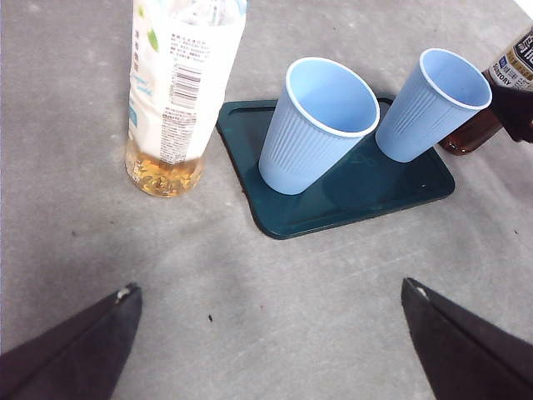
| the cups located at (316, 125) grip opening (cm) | 7.5 |
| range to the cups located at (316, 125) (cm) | 28.2 |
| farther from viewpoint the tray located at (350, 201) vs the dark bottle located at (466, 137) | dark bottle |
